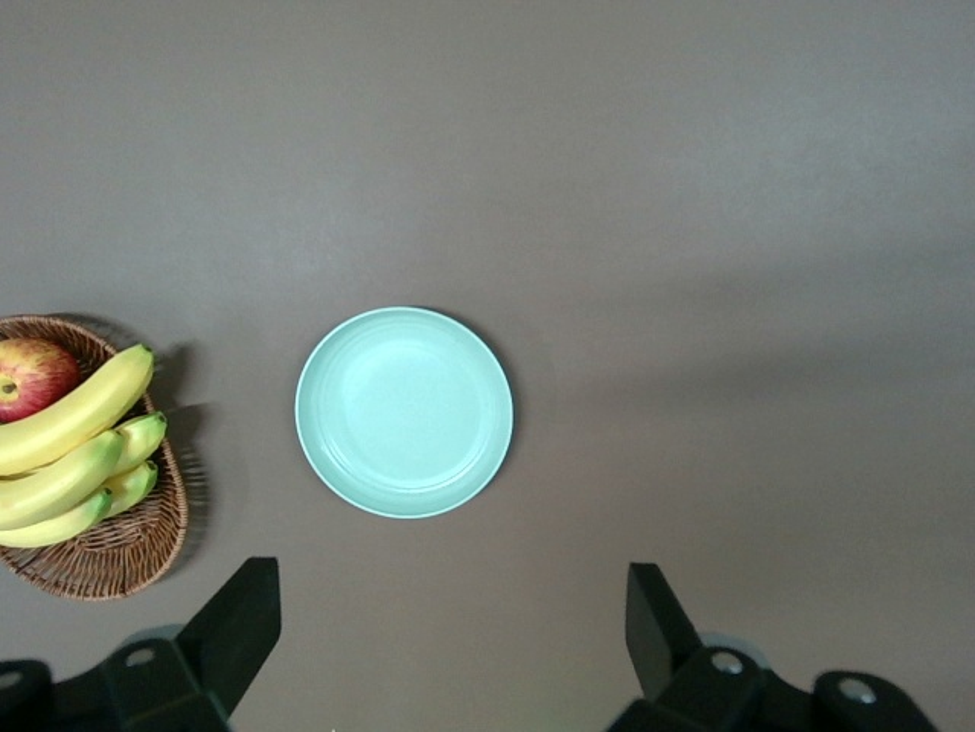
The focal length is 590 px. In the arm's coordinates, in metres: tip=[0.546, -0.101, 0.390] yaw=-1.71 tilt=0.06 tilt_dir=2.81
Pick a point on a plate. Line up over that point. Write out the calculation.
Plate: pixel (404, 404)
Going straight down, the gripper lands at: (486, 379)
Gap right in the image ≈ -0.077 m
Gap up in the image ≈ -0.025 m
Image right, in the arm's axes = (cos(yaw), sin(yaw)) = (cos(-1.71), sin(-1.71)) = (-0.139, -0.990)
Image up, in the arm's axes = (-sin(yaw), cos(yaw)) = (0.990, -0.139)
Move = gap right × image right + gap up × image up = -0.077 × (-0.139, -0.990) + (-0.025) × (0.990, -0.139) = (-0.014, 0.080) m
Target = tip + move = (0.546, -0.101) + (-0.014, 0.080) = (0.532, -0.021) m
Distance to move = √((-0.014)² + 0.080²) = 0.081 m
Lined up before the move (within 0.02 m)? 0.081 ≥ 0.02, so no
